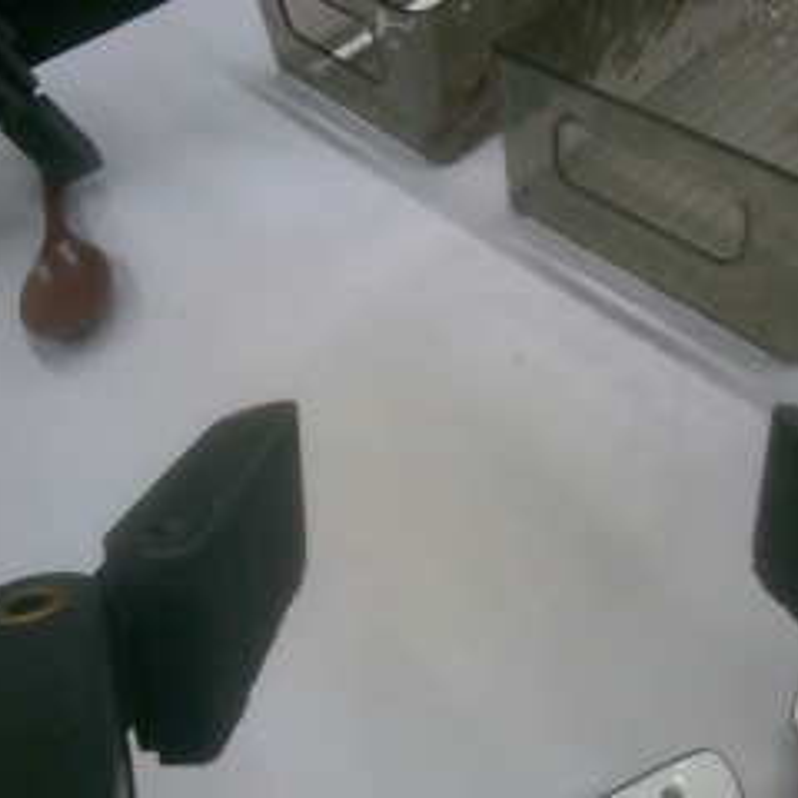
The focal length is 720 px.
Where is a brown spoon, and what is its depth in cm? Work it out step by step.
Location: (68, 290)
Endpoints: (39, 258), (107, 273)
Size in pixels = sqrt((107 - 39)**2 + (273 - 258)**2) = 70 px
Real size ~ 3.0 cm
Depth = focal length * real size / size in pixels = 720 * 3.0 / 70 = 30.9 cm
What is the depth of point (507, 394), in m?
0.272
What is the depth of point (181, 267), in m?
0.333
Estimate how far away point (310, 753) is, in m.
0.207
